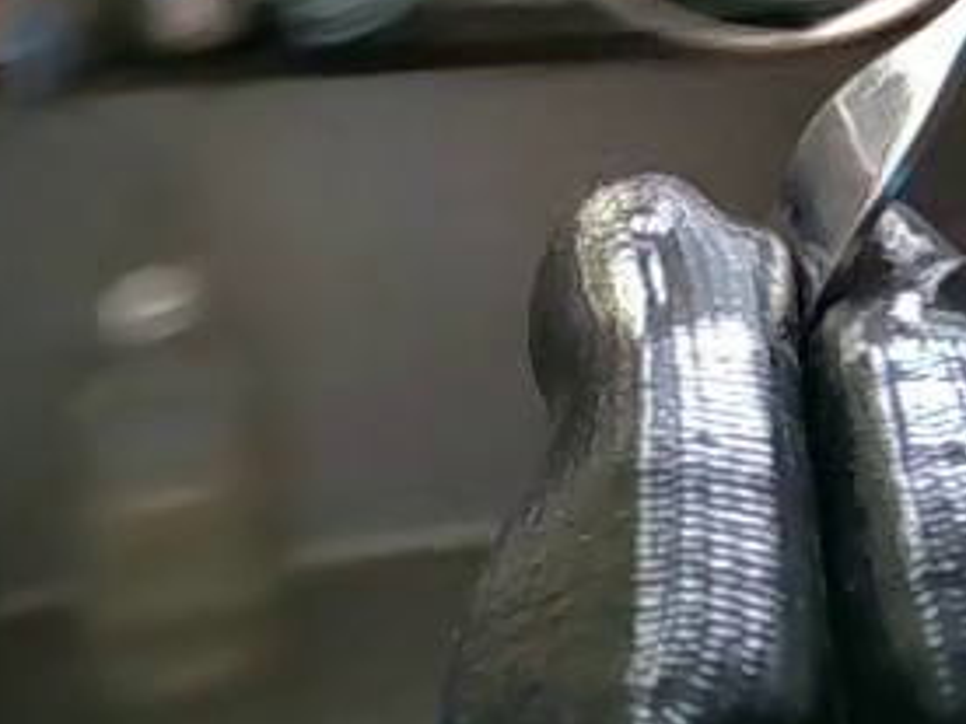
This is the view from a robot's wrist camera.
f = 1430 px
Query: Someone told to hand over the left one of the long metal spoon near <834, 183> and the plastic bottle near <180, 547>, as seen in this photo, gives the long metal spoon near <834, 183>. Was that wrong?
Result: yes
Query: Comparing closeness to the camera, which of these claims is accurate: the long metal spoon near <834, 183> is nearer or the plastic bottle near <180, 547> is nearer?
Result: the long metal spoon is nearer
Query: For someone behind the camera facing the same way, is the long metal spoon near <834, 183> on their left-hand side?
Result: no
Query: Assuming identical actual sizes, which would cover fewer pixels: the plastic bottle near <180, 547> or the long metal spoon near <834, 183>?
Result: the plastic bottle
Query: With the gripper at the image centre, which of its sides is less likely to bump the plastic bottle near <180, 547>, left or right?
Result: right
